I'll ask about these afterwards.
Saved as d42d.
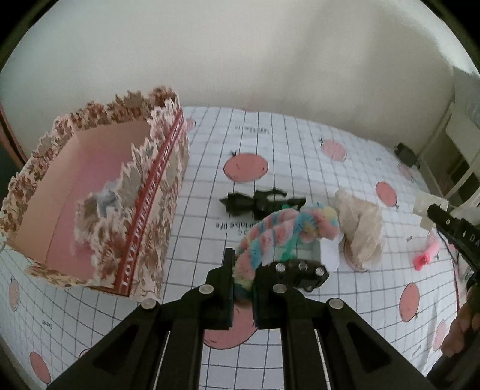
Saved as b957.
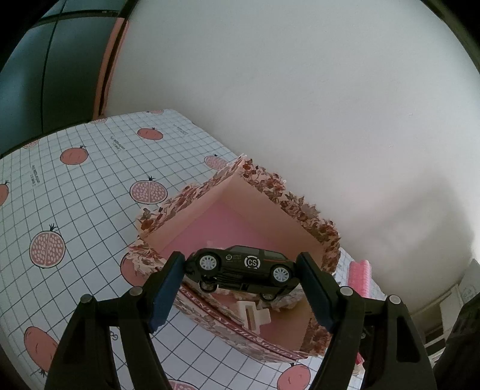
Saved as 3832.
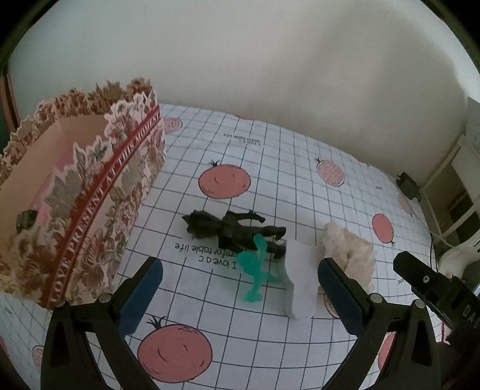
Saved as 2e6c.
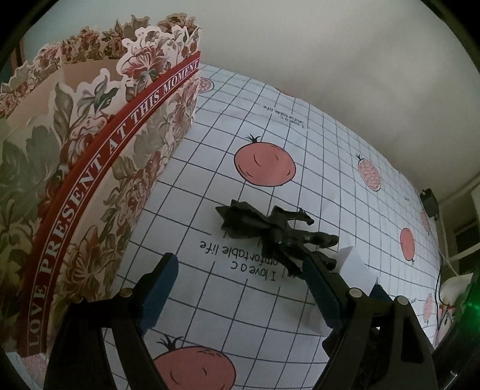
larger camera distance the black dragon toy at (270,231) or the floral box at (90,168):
The black dragon toy
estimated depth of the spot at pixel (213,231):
147 millimetres
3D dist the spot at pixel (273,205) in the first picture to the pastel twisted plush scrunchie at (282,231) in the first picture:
139 millimetres
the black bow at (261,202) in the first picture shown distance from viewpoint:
219 millimetres
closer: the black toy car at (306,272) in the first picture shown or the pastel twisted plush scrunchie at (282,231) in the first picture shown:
The pastel twisted plush scrunchie
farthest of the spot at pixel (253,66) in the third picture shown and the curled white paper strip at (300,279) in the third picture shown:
The spot at pixel (253,66) in the third picture shown
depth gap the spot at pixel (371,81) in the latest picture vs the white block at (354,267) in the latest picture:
97 millimetres
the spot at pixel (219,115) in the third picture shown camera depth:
347 millimetres
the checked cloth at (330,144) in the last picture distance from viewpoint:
248 millimetres
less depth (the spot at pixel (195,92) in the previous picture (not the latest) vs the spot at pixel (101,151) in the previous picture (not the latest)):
The spot at pixel (101,151) in the previous picture (not the latest)
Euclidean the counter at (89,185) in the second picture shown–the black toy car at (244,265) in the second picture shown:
312 millimetres
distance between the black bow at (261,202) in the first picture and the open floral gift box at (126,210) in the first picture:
150 millimetres
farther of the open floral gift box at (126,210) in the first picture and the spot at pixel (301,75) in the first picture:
The spot at pixel (301,75) in the first picture
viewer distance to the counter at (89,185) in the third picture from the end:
247 millimetres
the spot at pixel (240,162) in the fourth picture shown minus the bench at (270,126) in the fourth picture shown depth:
-38 millimetres
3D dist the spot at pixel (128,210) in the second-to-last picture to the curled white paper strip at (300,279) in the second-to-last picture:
187 millimetres
